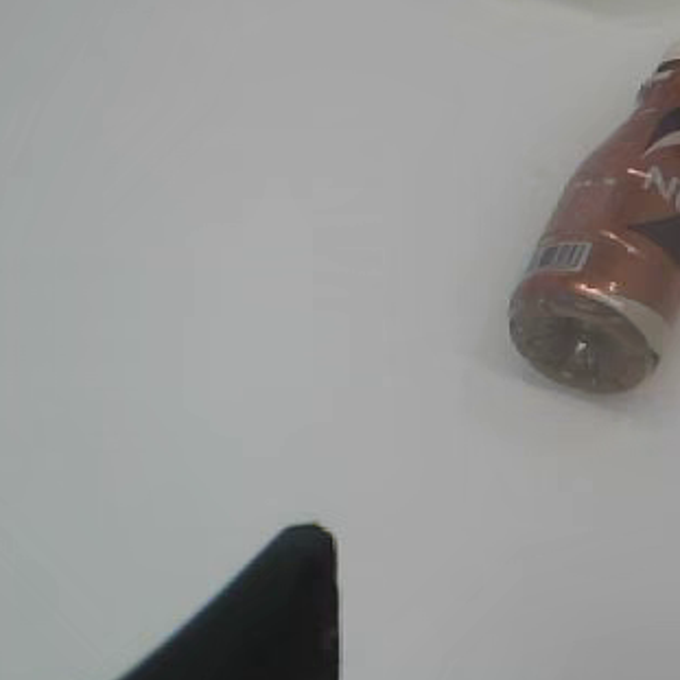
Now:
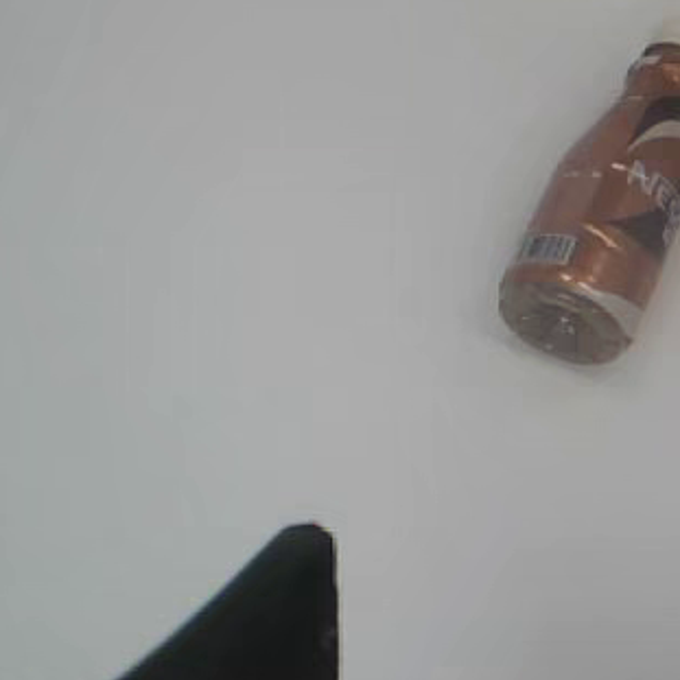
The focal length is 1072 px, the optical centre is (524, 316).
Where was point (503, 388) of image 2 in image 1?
[518, 421]
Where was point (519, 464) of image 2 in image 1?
[538, 503]
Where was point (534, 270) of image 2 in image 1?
[547, 278]
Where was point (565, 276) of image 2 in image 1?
[581, 285]
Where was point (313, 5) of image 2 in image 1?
[308, 53]
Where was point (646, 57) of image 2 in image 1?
[658, 74]
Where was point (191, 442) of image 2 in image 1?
[168, 491]
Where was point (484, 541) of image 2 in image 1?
[501, 588]
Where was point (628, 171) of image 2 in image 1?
[645, 176]
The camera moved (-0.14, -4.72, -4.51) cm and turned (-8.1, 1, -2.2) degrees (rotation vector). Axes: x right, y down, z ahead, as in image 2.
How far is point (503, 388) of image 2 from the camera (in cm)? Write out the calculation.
Match in image 1: (518, 421)
Lens distortion: small
Without the rotation = (518, 421) rotated by (8.1, -1, 2.2) degrees = (498, 268)
Parallax in y = 268 - 388 = -120 px
Pixels from centre = 268 - 316 = -48 px
Depth = (focal length × move down - pixels from centre × move ahead) / parallax = (1072 × (-4.72) - (-48) × (-4.51)) / (-120) = (-5059.84 - 216.48) / (-120) = -5276.32 / (-120) = 44.0 cm
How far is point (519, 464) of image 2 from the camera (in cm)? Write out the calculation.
Match in image 1: (538, 503)
Lens distortion: small
Without the rotation = (538, 503) rotated by (8.1, -1, 2.2) degrees = (515, 350)
Parallax in y = 350 - 464 = -114 px
Pixels from centre = 350 - 316 = 34 px
Depth = (focal length × move down - pixels from centre × move ahead) / parallax = (1072 × (-4.72) - 34 × (-4.51)) / (-114) = (-5059.84 - (-153.34)) / (-114) = -4906.5 / (-114) = 43.0 cm
